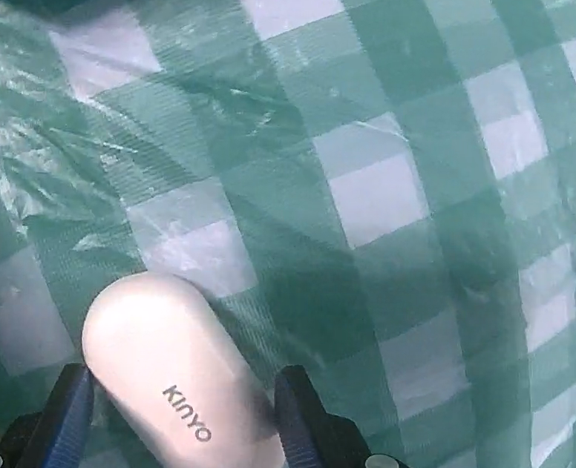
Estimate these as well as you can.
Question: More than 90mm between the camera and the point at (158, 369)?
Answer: yes

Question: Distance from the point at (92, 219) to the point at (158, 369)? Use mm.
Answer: 48

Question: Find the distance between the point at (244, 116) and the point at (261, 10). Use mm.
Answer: 34

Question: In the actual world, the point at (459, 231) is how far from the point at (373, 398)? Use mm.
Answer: 63

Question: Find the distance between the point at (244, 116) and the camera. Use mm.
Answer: 130

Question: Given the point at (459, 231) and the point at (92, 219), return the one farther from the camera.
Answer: point at (459, 231)

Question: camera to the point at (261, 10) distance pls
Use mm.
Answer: 127

